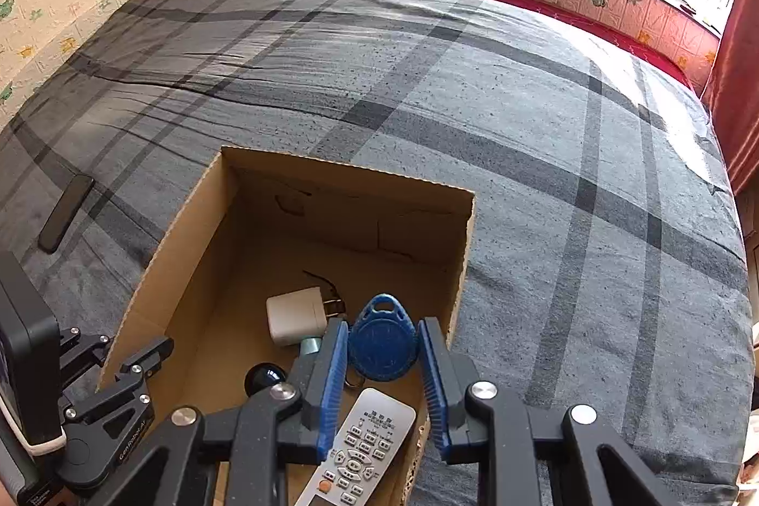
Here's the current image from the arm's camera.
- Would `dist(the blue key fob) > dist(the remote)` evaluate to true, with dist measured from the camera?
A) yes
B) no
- B) no
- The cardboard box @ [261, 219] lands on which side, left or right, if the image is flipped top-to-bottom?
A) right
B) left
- B) left
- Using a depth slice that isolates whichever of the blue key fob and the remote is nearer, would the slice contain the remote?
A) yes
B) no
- B) no
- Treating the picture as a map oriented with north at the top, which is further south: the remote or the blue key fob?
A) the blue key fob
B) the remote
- B) the remote
